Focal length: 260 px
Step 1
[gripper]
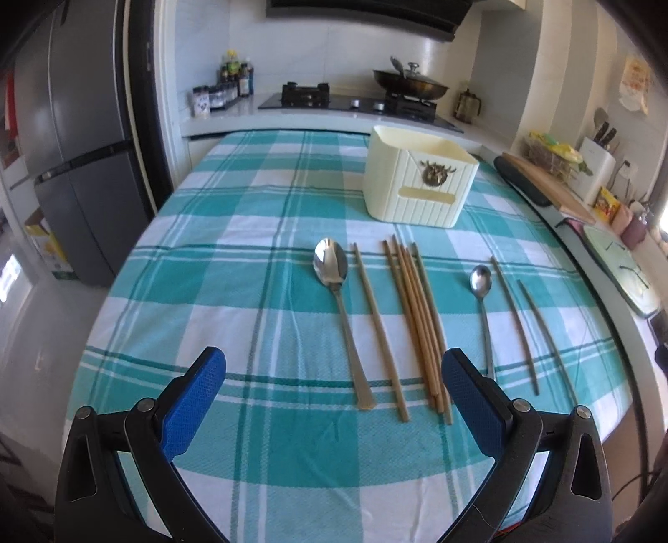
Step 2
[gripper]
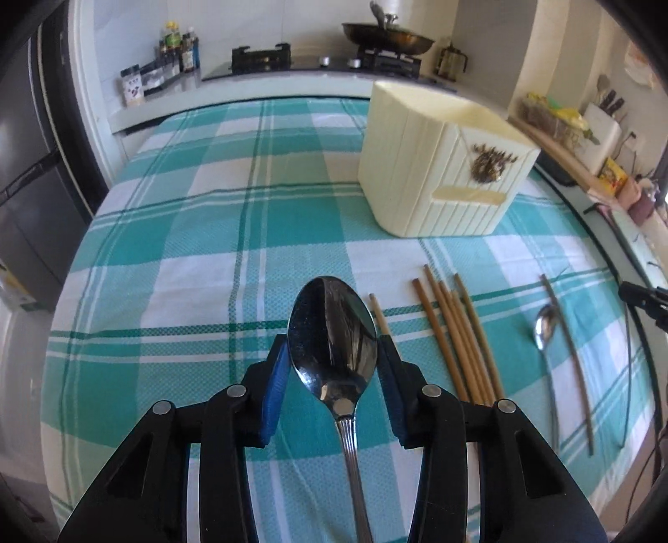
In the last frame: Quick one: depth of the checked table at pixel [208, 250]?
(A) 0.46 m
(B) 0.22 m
B
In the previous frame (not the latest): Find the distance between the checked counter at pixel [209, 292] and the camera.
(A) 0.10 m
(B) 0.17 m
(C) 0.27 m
C
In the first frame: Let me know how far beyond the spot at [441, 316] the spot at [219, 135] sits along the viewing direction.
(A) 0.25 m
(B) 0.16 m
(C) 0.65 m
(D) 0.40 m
D
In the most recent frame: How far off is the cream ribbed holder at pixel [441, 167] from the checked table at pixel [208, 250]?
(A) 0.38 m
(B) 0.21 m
B
